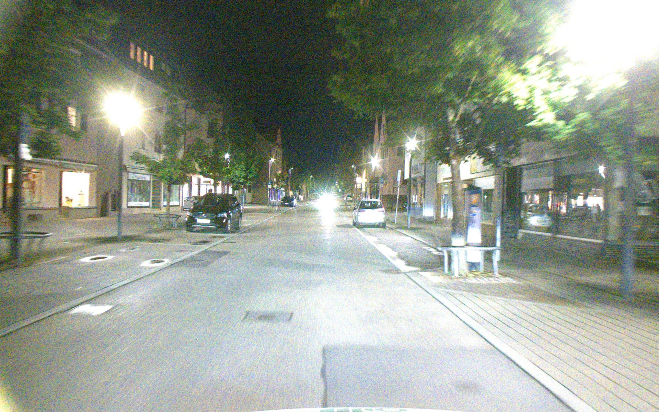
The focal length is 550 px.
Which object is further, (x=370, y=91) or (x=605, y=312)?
(x=370, y=91)

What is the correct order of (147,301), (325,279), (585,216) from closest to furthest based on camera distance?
(147,301) < (325,279) < (585,216)

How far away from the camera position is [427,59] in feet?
30.6

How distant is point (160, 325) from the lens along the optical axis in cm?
685

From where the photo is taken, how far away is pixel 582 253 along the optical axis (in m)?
15.7

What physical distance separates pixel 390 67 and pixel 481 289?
488 centimetres

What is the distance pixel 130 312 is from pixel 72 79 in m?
6.28

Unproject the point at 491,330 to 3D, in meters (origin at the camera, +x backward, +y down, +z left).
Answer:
(-6.81, 1.49, -1.93)

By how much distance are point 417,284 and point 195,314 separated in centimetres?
468

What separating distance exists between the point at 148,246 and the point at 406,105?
8941 millimetres

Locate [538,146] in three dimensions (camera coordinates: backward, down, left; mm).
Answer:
(-19120, -1847, -7004)

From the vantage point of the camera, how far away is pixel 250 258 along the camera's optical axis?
15066 millimetres

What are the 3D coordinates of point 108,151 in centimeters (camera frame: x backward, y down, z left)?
(-3616, -315, 1475)

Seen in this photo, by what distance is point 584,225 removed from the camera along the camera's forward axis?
715 inches

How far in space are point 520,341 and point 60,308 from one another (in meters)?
6.19

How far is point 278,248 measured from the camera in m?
18.1

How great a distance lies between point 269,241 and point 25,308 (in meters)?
13.4

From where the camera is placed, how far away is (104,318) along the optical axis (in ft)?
24.1

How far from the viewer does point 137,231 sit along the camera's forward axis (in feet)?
76.5

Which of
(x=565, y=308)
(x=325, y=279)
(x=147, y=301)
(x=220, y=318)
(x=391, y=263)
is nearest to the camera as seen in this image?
(x=220, y=318)

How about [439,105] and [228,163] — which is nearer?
[439,105]

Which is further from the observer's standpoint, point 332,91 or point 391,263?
point 391,263

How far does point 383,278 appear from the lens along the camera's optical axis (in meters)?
11.6
